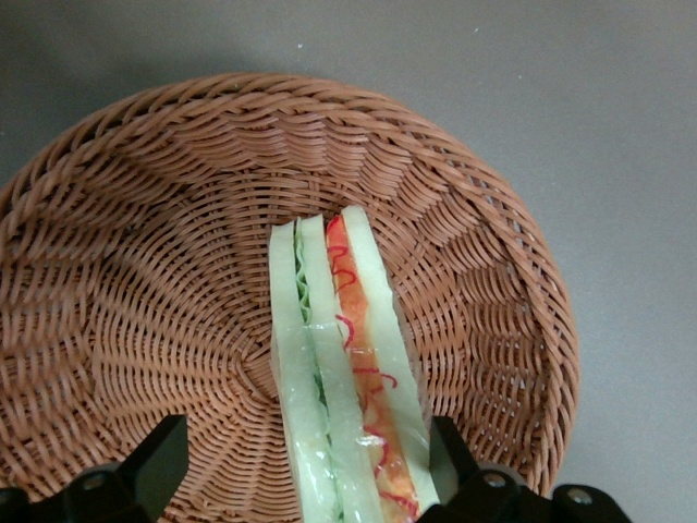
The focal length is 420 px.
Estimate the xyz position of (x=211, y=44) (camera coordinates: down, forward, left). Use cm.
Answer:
(-11.7, 22.1, 7.4)

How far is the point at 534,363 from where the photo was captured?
0.205 metres

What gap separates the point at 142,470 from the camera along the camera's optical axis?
0.120 meters

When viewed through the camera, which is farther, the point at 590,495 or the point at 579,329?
the point at 579,329

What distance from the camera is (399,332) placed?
0.159 m

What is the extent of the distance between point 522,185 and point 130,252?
220 mm

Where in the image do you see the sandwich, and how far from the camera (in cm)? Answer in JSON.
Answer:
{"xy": [340, 381], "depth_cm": 15.1}

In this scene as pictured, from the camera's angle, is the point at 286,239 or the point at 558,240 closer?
the point at 286,239

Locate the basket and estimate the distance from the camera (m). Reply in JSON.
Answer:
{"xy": [143, 272], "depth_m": 0.227}

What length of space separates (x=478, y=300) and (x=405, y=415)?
10.1 cm

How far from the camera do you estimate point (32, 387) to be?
21.9 centimetres

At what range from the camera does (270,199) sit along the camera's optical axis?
22.2 centimetres

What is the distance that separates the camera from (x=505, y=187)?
180 mm

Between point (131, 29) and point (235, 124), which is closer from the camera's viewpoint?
point (235, 124)

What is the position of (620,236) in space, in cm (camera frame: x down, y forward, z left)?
(-1.8, 24.6, -15.7)

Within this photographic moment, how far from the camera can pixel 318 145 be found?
197mm

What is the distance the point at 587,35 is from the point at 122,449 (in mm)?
352

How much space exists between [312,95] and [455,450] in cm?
14.2

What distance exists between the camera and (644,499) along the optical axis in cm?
28.0
